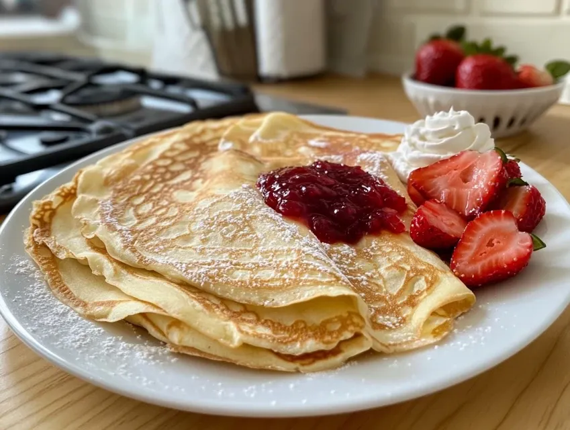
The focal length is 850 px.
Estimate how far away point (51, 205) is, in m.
0.439
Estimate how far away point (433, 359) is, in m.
0.331
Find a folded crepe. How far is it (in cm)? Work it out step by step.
Pixel: (240, 250)
Opposite edges: (35, 210), (471, 297)
Apparent size = sqrt((471 - 35)**2 + (297 - 210)**2) = 445 px
Actual size ~ 20.4 cm
Depth = focal length * actual size / apparent size = 850 * 20.4 / 445 = 39.0 cm
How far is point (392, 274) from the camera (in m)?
0.382
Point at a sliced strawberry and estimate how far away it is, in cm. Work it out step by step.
Pixel: (462, 181)
Opposite edges: (409, 185), (506, 177)
Apparent size = sqrt((506 - 409)**2 + (185 - 177)**2) = 97 px
Actual size ~ 4.9 cm
Depth = focal length * actual size / apparent size = 850 * 4.9 / 97 = 42.9 cm
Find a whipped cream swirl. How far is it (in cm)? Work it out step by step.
Pixel: (439, 140)
Opposite edges: (391, 158), (486, 124)
Apparent size = sqrt((486 - 391)**2 + (158 - 124)**2) = 101 px
Actual size ~ 5.5 cm
Depth = focal length * actual size / apparent size = 850 * 5.5 / 101 = 46.3 cm
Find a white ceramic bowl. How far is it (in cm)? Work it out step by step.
Pixel: (485, 103)
Opposite edges: (406, 95), (551, 105)
Apparent size = sqrt((551 - 406)**2 + (105 - 95)**2) = 145 px
Actual size ~ 9.7 cm
Depth = focal length * actual size / apparent size = 850 * 9.7 / 145 = 56.9 cm
